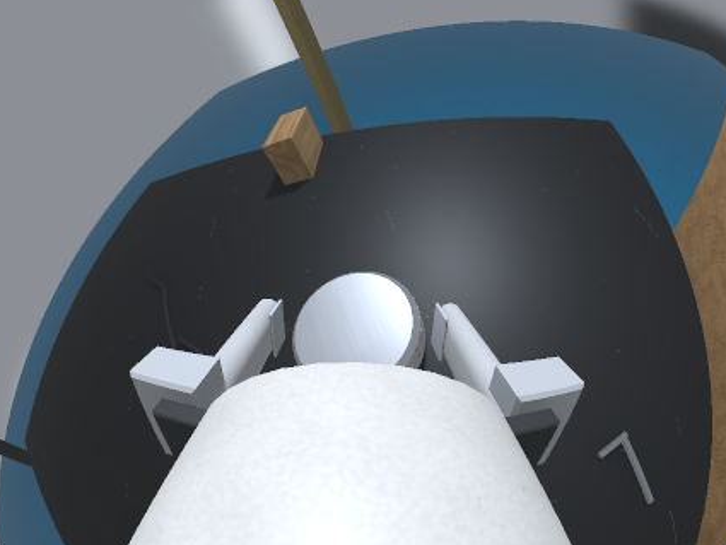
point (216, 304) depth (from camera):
10.8 in
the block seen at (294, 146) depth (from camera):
12.1 in
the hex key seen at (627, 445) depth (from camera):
4.1 in
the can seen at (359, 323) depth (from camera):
7.0 in
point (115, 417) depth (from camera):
9.0 in
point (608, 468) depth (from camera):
4.1 in
